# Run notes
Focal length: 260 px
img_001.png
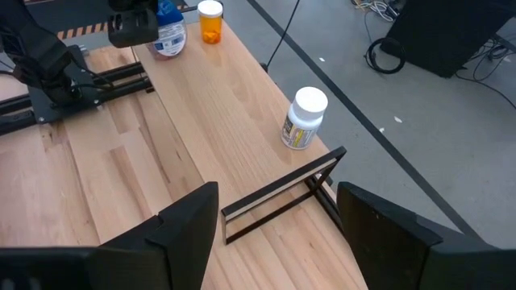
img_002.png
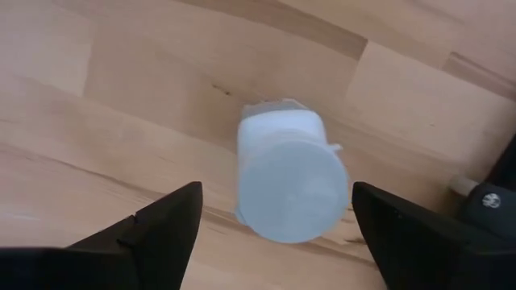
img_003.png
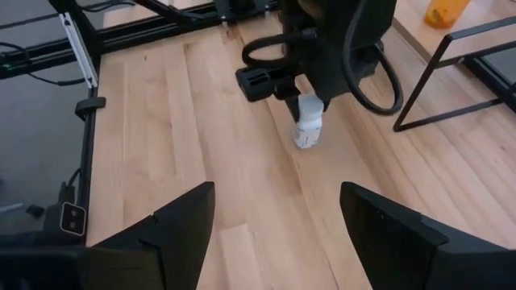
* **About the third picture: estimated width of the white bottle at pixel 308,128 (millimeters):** 35
